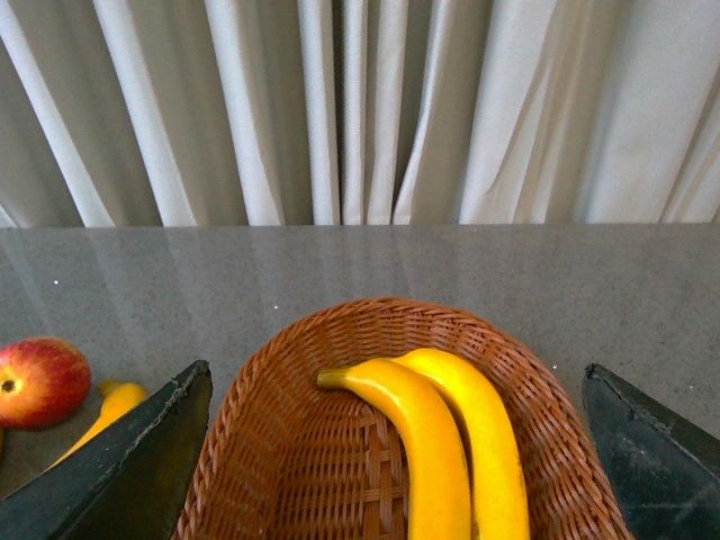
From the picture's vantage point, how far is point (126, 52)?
535 mm

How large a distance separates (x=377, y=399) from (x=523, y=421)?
10.8 cm

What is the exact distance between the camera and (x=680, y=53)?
0.508 metres

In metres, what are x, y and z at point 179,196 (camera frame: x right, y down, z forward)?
(-0.264, -0.115, 0.652)

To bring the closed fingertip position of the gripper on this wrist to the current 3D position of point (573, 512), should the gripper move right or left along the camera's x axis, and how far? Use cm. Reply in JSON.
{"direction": "right", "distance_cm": 11.8}

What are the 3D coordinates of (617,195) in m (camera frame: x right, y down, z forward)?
(0.361, -0.112, 0.623)

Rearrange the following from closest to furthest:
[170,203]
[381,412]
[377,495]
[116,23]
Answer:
[377,495] < [381,412] < [116,23] < [170,203]

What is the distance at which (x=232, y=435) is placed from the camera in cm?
29.5

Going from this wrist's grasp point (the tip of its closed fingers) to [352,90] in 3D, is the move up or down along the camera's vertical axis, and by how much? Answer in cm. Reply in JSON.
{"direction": "up", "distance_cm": 24.7}

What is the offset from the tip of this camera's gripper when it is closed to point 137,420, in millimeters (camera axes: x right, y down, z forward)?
(-46, 3, -24)

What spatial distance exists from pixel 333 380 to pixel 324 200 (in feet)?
1.131

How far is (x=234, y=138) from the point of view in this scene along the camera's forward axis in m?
0.607

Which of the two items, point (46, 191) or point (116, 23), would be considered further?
point (46, 191)

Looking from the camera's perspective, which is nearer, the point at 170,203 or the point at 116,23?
the point at 116,23

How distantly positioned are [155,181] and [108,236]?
0.111 meters

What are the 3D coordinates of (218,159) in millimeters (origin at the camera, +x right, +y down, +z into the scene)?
(-209, -172, 662)

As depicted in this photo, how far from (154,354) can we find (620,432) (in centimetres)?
44.4

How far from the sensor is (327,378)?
14.45 inches

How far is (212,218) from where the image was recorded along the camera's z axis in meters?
0.706

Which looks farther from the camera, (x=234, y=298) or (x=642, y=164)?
(x=642, y=164)

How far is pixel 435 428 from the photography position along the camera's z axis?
294 mm

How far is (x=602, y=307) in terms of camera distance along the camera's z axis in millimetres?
495

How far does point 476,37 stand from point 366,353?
0.401 m

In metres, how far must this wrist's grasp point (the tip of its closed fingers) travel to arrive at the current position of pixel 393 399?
0.233

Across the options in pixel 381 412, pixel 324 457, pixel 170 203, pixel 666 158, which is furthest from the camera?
pixel 170 203

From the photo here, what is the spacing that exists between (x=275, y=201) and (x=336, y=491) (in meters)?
0.448

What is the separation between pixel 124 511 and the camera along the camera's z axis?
68 millimetres
